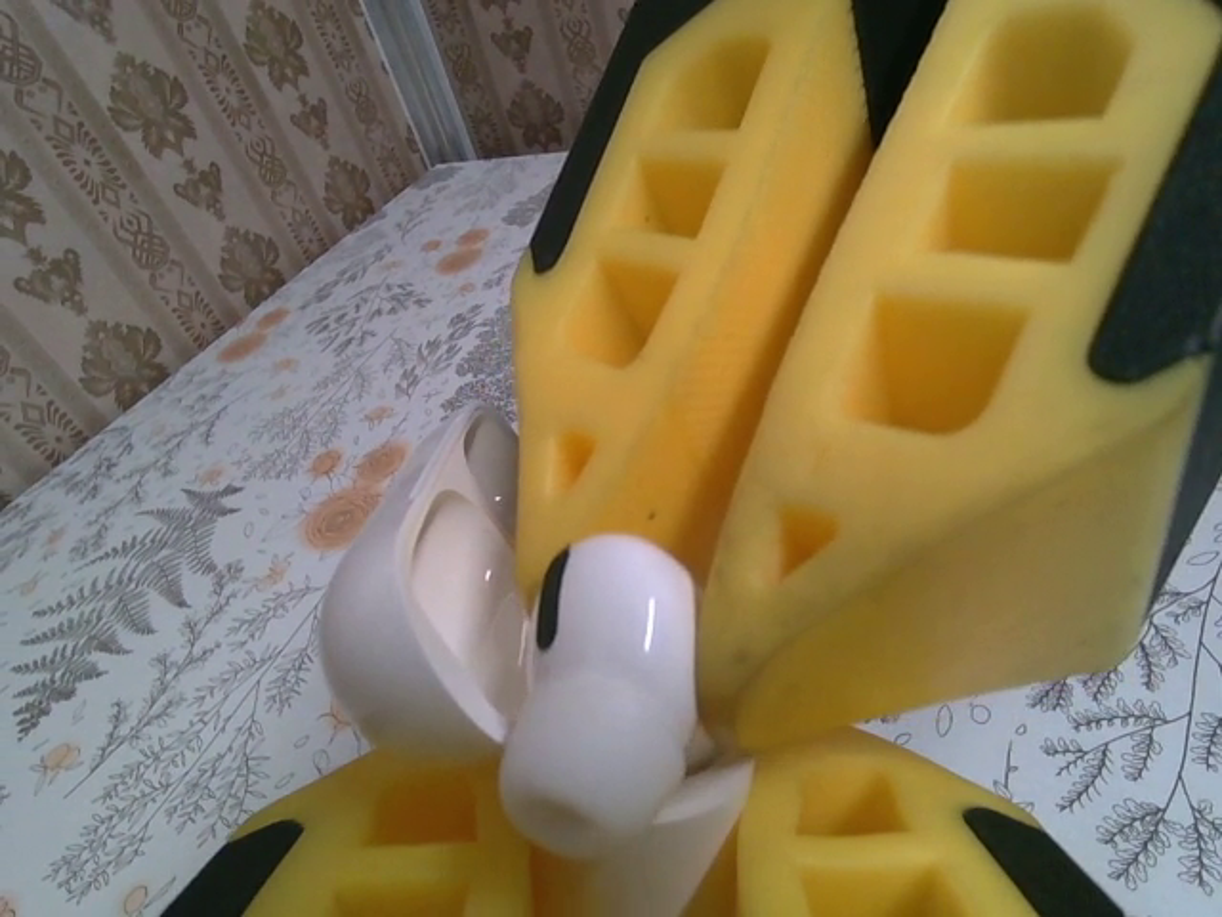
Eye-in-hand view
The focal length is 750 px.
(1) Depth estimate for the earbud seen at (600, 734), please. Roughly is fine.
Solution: 5 cm
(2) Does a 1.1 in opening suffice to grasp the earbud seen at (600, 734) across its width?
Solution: yep
